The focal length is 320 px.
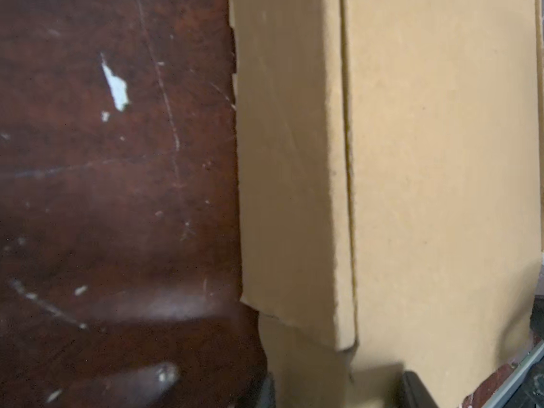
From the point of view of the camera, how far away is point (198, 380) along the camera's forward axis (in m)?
0.11

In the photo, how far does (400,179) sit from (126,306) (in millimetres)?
82

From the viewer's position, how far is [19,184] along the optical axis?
0.289ft

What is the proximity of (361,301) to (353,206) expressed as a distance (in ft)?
0.07

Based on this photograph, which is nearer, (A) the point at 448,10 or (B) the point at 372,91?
(B) the point at 372,91

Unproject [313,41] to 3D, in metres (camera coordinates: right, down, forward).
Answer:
(0.010, -0.036, 0.076)

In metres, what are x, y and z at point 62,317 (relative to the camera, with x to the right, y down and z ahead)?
(-0.049, 0.026, 0.091)

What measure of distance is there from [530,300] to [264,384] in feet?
0.51

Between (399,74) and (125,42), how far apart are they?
7.6 centimetres

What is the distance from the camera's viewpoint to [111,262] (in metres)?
0.10

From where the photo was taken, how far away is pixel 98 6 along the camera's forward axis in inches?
3.79

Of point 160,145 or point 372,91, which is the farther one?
point 160,145

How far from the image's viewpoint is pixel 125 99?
0.10 meters

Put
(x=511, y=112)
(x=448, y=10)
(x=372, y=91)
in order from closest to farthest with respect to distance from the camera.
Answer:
(x=372, y=91) < (x=448, y=10) < (x=511, y=112)

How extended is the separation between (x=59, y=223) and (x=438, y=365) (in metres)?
0.12

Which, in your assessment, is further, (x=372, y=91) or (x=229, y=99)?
(x=229, y=99)

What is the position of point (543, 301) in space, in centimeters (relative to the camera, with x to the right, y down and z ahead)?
(14.9, 5.0, 15.2)

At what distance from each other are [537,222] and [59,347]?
0.20m

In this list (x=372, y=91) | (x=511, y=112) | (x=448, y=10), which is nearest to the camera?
(x=372, y=91)

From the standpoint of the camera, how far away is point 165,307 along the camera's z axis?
0.339 ft

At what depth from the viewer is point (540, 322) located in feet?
0.51

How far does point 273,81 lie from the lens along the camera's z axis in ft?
0.30

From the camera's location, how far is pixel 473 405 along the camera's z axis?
20.5 centimetres
